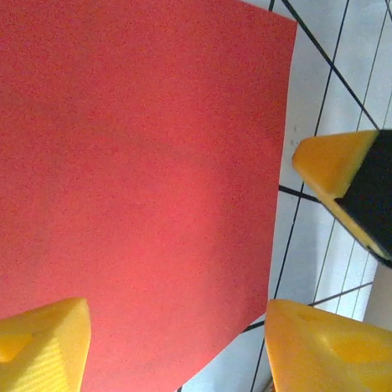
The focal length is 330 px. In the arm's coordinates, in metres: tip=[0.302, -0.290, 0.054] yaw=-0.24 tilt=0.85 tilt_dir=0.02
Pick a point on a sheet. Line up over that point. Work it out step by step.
Sheet: pixel (97, 174)
Going straight down, the gripper lands at: (88, 265)
Offset right in the picture ~ 0.006 m
Offset up in the picture ~ 0.032 m
Picture right, in the arm's axes = (cos(yaw), sin(yaw)) = (cos(-0.24), sin(-0.24)) = (0.971, -0.238)
Picture up, in the arm's axes = (-sin(yaw), cos(yaw)) = (0.238, 0.971)
Move = offset right * picture right + offset up * picture up = 0.006 * (0.971, -0.238) + 0.032 * (0.238, 0.971) = (0.013, 0.030) m
New position = tip + move = (0.302, -0.290) + (0.013, 0.030) = (0.315, -0.260) m
Distance to move = sqrt(0.013**2 + 0.030**2) = 0.033 m
Lined up before the move (within 0.02 m)? 0.033 >= 0.02, so no
